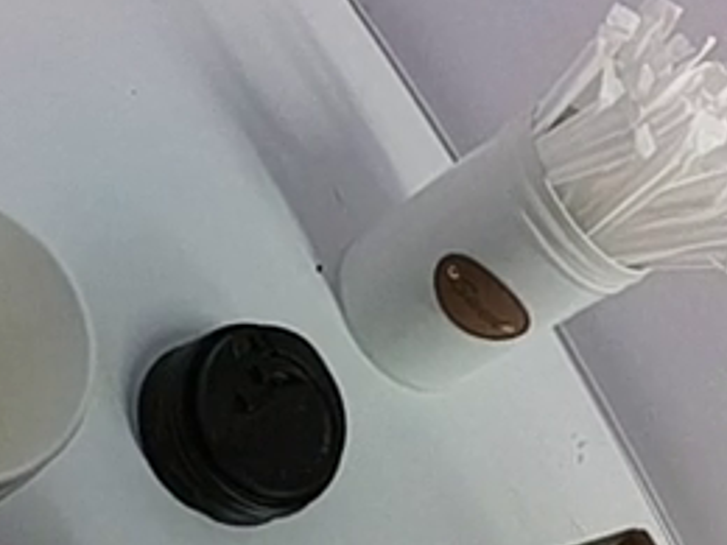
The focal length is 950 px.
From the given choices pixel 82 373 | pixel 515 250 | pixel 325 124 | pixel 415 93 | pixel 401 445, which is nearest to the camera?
pixel 82 373

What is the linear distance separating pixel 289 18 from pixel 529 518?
0.374 metres

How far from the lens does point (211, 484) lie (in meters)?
0.396

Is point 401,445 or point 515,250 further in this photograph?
point 401,445

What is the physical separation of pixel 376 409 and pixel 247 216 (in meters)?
0.129

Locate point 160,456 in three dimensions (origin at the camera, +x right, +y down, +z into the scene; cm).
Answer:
(-8.9, 8.1, 40.4)

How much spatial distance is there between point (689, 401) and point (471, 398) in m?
0.192

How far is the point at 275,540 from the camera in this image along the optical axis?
0.434 m

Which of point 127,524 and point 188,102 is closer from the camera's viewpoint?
point 127,524

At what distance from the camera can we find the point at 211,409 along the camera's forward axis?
39.7 centimetres

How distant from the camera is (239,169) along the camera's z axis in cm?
54.2

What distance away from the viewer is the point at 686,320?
0.654 m

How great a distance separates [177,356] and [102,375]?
0.117 feet

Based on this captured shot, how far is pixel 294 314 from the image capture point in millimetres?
515

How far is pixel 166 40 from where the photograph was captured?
1.832ft

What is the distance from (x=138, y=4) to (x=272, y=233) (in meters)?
0.170

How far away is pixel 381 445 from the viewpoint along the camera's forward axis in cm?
50.9

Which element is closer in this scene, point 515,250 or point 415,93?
point 515,250

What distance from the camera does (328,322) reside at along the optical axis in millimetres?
530

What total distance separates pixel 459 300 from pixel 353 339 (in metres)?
0.076

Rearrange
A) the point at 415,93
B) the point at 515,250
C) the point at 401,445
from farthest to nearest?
1. the point at 415,93
2. the point at 401,445
3. the point at 515,250

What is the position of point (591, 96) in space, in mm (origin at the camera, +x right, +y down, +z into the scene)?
(103, -80, 419)

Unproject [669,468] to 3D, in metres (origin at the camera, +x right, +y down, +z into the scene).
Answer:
(0.233, 0.143, 0.683)
